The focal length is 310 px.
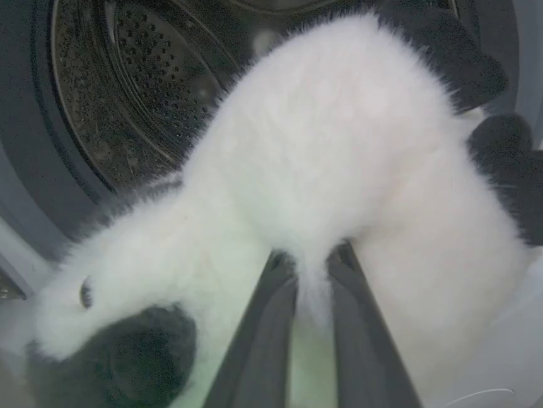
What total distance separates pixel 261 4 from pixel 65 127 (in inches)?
13.26

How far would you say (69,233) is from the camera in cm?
22.5

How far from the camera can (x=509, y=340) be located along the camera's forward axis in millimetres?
259

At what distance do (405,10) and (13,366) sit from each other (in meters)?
0.371

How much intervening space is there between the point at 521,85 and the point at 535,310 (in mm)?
203

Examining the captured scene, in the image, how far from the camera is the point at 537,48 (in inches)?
5.27

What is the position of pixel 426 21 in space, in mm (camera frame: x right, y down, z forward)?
(51, -60, 94)

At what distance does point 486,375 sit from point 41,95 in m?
0.476

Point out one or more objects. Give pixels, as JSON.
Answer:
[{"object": "plush toy", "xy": [321, 174]}, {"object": "steel drum", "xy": [132, 79]}]

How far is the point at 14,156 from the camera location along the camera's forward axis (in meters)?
0.192

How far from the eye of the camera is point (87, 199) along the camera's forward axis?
10.18 inches

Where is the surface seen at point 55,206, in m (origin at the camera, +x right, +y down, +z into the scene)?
(-0.140, 0.002, 0.219)

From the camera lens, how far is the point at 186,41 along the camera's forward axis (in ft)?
1.606

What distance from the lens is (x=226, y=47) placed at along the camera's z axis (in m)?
0.490

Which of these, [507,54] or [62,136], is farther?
[62,136]

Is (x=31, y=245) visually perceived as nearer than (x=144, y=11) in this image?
Yes

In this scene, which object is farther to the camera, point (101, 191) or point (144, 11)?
point (144, 11)

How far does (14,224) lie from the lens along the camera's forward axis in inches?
8.31
